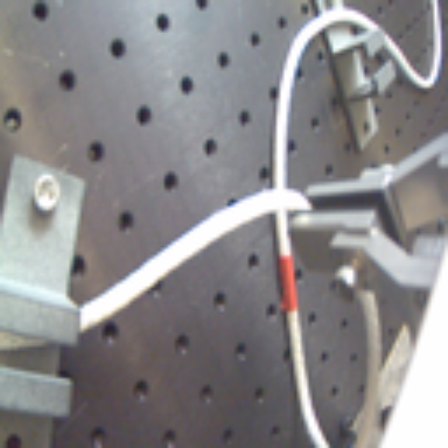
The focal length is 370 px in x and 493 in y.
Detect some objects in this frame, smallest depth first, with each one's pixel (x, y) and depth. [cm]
metal screw: [47, 194], 12.2 cm
gray metal bracket: [40, 222], 12.3 cm
gray metal bracket: [348, 50], 22.0 cm

